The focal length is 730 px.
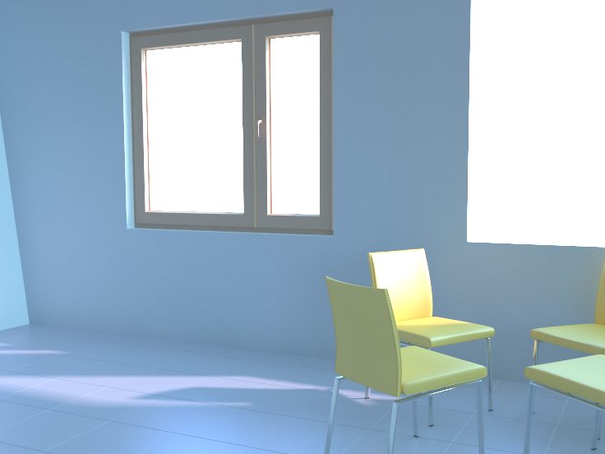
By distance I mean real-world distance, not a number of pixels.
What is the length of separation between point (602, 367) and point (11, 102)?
4252 millimetres

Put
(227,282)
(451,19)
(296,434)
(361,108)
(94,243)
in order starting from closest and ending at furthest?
(296,434), (451,19), (361,108), (227,282), (94,243)

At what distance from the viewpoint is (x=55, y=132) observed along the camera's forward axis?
196 inches

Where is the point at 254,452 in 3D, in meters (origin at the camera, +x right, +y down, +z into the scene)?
(-0.19, 0.87, 2.80)

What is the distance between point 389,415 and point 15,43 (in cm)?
369

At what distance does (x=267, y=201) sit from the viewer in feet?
14.3

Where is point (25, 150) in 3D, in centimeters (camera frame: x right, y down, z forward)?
(-194, -53, 512)

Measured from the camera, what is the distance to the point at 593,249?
3520 mm

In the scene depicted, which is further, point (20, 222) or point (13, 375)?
point (20, 222)

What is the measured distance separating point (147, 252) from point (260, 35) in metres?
1.54

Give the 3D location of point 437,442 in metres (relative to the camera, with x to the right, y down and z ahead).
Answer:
(0.54, 0.86, 2.89)

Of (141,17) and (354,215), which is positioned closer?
(354,215)

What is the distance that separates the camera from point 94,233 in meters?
4.90

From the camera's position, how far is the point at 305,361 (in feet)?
13.6

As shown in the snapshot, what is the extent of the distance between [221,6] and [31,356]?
2.35 m

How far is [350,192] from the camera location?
4.06 metres

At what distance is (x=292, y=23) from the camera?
4.20 m

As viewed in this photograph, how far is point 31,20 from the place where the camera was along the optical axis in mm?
5007

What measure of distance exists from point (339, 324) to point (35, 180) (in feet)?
10.6

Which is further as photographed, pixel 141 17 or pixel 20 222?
pixel 20 222

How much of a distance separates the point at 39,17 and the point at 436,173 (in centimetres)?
297

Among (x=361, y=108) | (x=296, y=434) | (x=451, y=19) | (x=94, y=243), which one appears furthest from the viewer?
(x=94, y=243)

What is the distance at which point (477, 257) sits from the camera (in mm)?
3770
